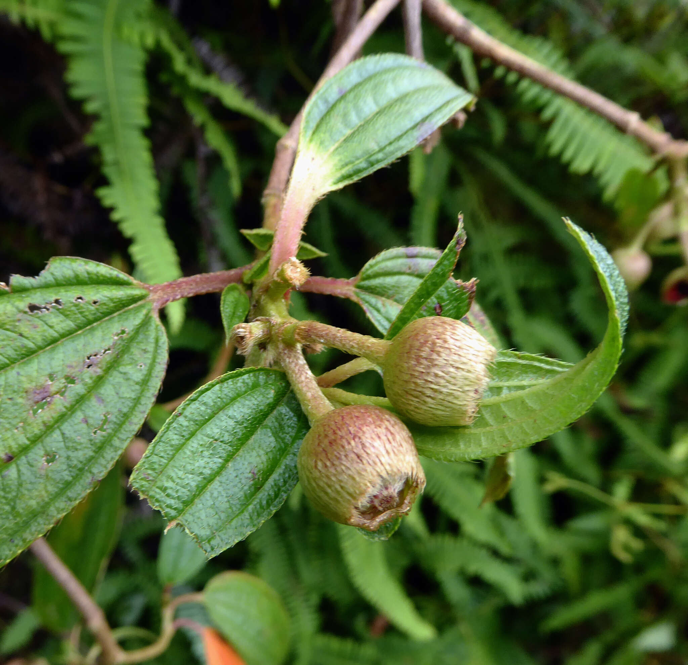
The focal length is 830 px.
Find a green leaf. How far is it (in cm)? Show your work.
Position in the image: (535, 395)
Endpoints: (463, 459), (626, 292)
Span in pixels = √((626 - 463)² + (459 - 292)²) = 233 px
Physical span ≈ 2.0 cm
Depth = focal length · physical span / span in pixels = 830 · 2.0 / 233 = 7.1 cm
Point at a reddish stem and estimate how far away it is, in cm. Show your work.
Position in the image: (194, 285)
Endpoints: (150, 297), (250, 267)
Span in pixels = √((250 - 150)² + (297 - 267)²) = 104 px
Physical span ≈ 1.1 cm
Depth = focal length · physical span / span in pixels = 830 · 1.1 / 104 = 8.8 cm
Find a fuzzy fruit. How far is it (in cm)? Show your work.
Position in the image: (360, 466)
Endpoints: (313, 424), (409, 510)
Span in pixels = √((409 - 313)² + (510 - 424)²) = 129 px
Physical span ≈ 1.1 cm
Depth = focal length · physical span / span in pixels = 830 · 1.1 / 129 = 7.1 cm
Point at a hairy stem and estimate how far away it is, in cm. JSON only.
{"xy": [336, 339], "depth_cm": 7.8}
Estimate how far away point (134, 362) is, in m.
0.083
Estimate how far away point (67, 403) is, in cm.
7.8
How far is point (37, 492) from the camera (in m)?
0.075
